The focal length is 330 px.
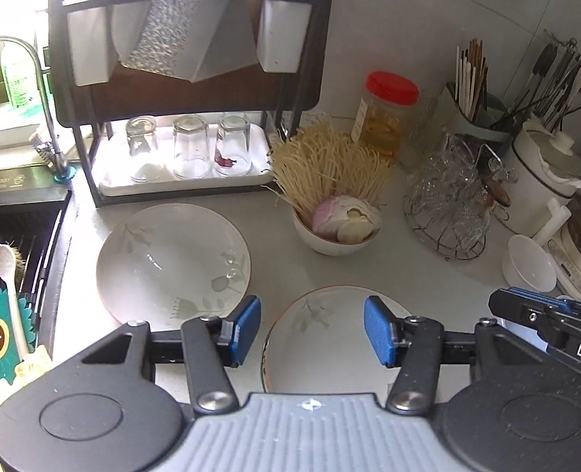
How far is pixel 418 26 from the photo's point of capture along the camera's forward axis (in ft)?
1.494

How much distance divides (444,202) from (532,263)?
244mm

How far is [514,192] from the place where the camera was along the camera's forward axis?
515mm

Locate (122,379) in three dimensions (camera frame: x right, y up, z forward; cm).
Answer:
(-3.9, -3.3, 6.3)

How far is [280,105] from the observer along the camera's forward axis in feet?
1.515

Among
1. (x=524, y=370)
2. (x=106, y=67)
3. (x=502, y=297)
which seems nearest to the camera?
(x=524, y=370)

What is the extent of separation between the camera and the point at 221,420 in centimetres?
5.4

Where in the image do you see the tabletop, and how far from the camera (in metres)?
[270,254], 0.429 metres

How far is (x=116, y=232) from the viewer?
367mm

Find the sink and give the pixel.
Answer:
(10,232)

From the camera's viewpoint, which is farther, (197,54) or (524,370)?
(197,54)

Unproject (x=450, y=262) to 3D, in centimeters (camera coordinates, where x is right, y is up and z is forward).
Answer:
(25.2, -4.3, 47.6)

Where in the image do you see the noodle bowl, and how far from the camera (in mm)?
[335,241], 386 mm

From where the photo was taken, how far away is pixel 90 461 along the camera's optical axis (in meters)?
0.038

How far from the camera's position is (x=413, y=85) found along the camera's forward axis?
1.619 ft

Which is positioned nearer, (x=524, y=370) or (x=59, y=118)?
(x=524, y=370)

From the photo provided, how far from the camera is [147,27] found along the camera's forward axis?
27.0 cm

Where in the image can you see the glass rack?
(449,209)

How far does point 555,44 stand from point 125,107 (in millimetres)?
828

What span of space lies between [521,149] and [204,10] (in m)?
0.570

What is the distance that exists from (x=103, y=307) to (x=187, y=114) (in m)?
0.293
